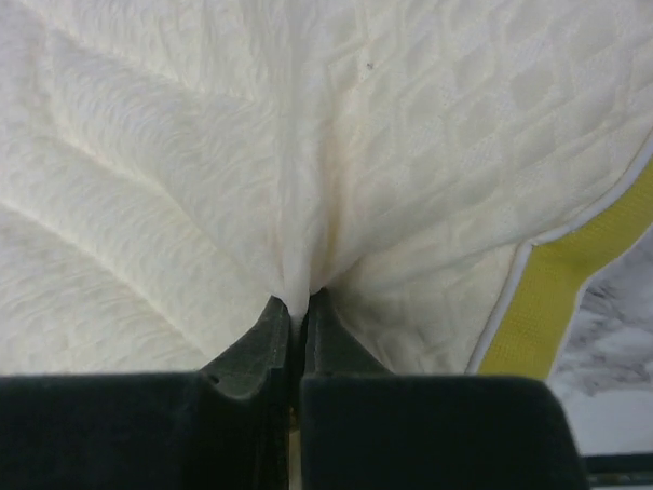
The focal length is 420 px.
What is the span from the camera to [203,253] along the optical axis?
0.229 meters

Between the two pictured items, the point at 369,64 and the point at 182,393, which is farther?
the point at 369,64

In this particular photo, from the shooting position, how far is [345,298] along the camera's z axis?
16.2cm

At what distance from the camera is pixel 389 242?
168 millimetres

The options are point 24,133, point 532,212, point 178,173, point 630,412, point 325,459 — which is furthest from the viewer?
point 630,412

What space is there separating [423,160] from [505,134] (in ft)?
0.108

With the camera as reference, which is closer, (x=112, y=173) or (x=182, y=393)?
(x=182, y=393)

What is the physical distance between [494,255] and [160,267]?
174mm

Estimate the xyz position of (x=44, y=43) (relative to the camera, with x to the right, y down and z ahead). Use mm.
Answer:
(-191, -136, 281)

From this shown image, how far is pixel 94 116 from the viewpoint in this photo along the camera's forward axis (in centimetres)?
25.5

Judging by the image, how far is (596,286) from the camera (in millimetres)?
329

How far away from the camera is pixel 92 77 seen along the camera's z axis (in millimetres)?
262

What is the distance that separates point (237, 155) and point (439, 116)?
10.2 cm

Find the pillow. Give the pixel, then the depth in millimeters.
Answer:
[191, 144], 231 millimeters

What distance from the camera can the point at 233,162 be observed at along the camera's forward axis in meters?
0.217

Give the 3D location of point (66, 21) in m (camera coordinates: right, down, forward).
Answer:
(-0.175, -0.151, 0.280)

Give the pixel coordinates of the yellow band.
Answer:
[580, 273]

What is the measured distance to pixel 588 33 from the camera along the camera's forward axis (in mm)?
164

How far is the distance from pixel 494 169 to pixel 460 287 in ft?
0.157
